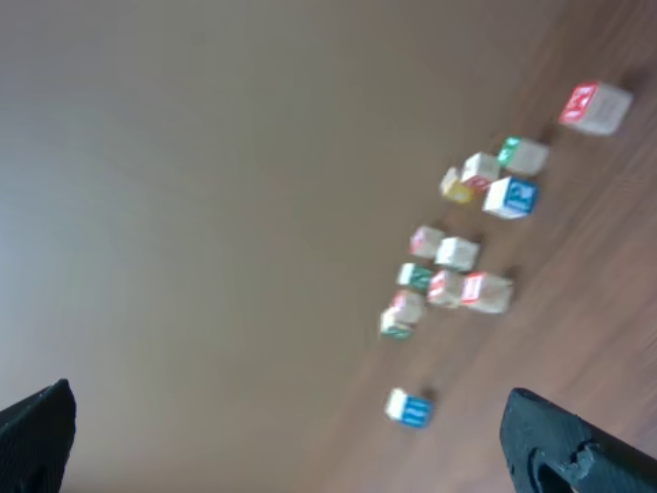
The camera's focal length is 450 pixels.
How far forward until the jaws are level with the blue-lettered cube at pixel <509, 200> in mm? roughly 333 millimetres
Please report the left/right offset of the blue-lettered cube at pixel <509, 200> from the gripper. Measure in mm. right: 210 millimetres
